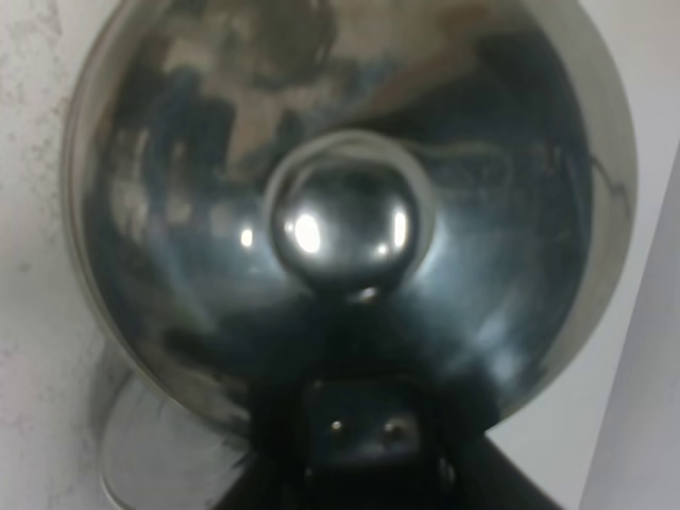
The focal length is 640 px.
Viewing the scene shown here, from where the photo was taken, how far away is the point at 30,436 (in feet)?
0.663

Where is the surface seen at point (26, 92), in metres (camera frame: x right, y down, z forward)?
(-0.079, -0.042, 0.164)

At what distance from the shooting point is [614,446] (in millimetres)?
612

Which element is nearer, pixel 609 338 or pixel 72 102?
pixel 72 102

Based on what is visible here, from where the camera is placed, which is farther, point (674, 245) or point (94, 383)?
point (674, 245)

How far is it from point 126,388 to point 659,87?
355mm

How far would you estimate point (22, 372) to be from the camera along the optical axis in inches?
7.58

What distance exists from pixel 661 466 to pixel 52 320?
568mm

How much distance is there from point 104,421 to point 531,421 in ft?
1.107

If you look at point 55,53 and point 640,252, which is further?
point 640,252

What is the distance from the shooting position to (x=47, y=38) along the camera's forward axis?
16.2cm

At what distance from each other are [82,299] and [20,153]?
4.8 cm

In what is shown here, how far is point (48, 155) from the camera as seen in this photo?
0.568ft

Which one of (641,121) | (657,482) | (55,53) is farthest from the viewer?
(657,482)

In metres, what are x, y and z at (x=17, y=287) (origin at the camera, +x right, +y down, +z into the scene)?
(-0.090, 0.008, 0.182)

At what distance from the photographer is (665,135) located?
42.9 cm

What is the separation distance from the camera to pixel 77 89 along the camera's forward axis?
0.164 m

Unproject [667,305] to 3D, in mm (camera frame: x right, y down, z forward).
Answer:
(280, 39, 549)

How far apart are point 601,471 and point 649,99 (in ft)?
1.252

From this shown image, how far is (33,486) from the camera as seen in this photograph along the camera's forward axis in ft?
0.693

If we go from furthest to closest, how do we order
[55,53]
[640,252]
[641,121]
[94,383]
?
[640,252]
[641,121]
[94,383]
[55,53]

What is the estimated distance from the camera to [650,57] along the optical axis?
376 millimetres
